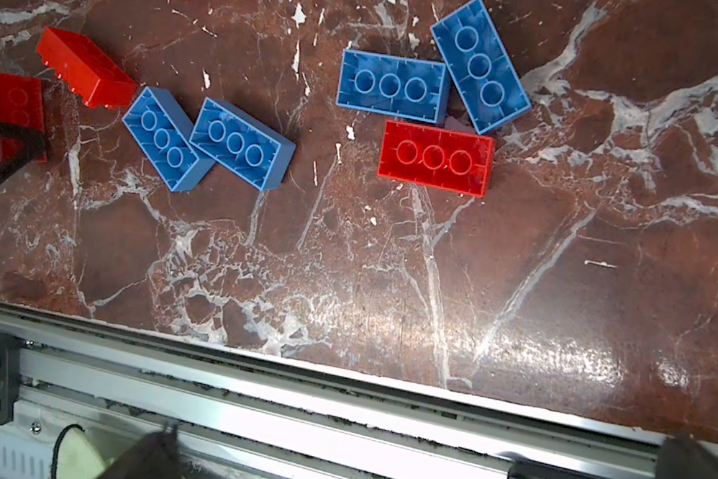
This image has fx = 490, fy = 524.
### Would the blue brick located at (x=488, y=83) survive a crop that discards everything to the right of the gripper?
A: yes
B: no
B

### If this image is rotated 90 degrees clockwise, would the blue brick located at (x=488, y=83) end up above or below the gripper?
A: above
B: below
B

